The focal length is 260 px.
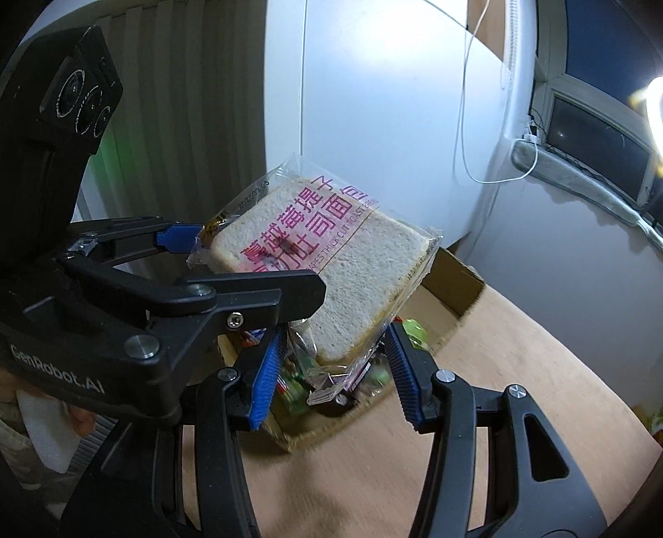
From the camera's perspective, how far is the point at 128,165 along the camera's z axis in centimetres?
22.1

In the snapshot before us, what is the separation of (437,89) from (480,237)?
1.805ft

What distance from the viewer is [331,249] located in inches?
4.82

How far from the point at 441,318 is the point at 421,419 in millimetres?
244

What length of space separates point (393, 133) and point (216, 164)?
0.232 m

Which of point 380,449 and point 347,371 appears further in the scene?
point 380,449

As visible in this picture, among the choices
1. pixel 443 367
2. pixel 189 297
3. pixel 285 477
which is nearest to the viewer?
pixel 189 297

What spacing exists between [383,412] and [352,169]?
0.845 ft

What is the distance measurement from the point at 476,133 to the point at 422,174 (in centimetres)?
21.1

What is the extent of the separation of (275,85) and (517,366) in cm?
38.0

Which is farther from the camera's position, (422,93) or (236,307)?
(422,93)

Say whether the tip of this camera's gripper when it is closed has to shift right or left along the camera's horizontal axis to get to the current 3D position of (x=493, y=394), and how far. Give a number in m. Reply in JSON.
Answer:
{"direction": "right", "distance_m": 0.054}

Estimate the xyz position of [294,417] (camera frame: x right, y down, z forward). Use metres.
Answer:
(-0.032, 0.133, 0.188)

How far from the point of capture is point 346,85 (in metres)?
0.210

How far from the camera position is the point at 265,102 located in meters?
0.168

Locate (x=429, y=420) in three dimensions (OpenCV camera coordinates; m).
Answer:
(0.028, 0.046, 0.060)

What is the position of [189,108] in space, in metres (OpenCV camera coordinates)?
(-0.171, -0.184, 0.231)

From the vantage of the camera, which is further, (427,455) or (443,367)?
(443,367)

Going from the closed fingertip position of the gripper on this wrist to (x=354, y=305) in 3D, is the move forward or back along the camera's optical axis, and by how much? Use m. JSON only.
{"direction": "back", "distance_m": 0.019}

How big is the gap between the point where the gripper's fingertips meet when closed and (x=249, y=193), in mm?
93

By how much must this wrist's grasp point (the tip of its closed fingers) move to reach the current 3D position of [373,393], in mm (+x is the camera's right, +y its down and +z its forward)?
(36, 81, 77)

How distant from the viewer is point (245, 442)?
16.7 cm

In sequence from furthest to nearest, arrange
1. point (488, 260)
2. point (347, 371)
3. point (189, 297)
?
point (488, 260) → point (347, 371) → point (189, 297)

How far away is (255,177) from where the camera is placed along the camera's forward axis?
0.230m

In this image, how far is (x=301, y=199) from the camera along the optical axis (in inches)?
5.43

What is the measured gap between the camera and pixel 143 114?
0.655 feet

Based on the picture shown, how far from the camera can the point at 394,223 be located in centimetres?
12.6
